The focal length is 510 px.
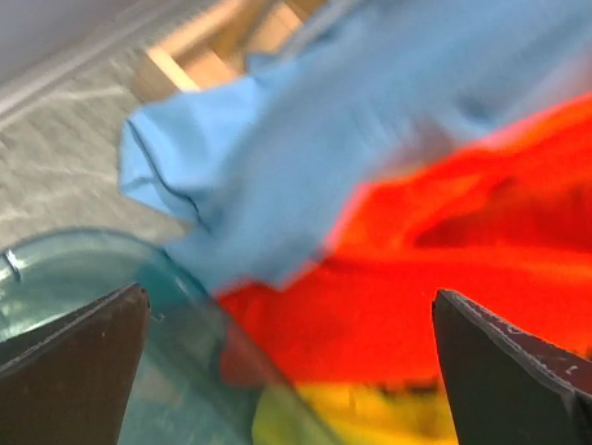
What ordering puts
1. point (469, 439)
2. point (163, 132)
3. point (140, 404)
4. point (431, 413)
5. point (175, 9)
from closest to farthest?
point (469, 439) → point (431, 413) → point (140, 404) → point (163, 132) → point (175, 9)

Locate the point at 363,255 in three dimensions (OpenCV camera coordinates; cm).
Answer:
(3.8, 1.9, 28.2)

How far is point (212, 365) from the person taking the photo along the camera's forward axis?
14.65 inches

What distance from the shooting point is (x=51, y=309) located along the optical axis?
1.167 feet

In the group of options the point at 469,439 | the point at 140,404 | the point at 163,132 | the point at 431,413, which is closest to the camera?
the point at 469,439

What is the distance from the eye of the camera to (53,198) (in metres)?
0.381

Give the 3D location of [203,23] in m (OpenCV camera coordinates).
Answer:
(-0.079, -0.170, 0.439)

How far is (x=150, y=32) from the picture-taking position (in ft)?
1.577

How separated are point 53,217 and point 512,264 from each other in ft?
1.034

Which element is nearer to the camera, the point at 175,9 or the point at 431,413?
the point at 431,413

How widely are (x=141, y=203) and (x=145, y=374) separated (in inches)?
5.30

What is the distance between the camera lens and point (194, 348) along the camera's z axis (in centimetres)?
37.2

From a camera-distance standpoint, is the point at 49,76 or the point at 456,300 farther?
the point at 49,76

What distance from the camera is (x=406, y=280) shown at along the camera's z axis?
263 mm

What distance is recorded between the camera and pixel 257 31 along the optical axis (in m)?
0.529

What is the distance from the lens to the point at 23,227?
0.364m

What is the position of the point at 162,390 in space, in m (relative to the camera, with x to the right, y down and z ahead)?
(-0.100, 0.125, 0.377)

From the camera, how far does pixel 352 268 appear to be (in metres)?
0.286

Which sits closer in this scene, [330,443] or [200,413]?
[330,443]

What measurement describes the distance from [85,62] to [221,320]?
0.256m

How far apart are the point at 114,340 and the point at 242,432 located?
0.302 metres

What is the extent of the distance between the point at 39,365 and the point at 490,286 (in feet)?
0.667

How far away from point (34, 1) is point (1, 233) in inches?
6.47
